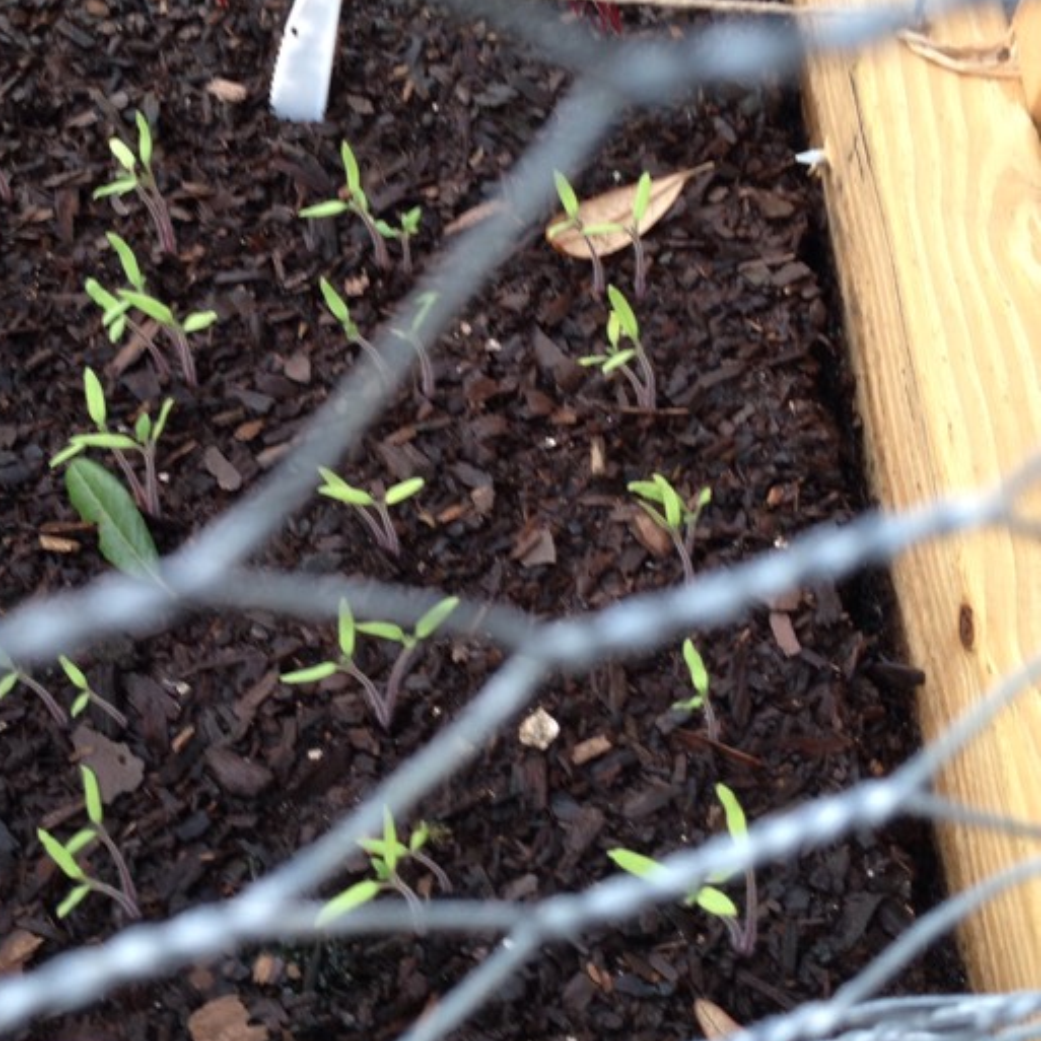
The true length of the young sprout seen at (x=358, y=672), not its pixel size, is 0.046 m.
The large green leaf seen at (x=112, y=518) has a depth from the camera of 0.675 m.
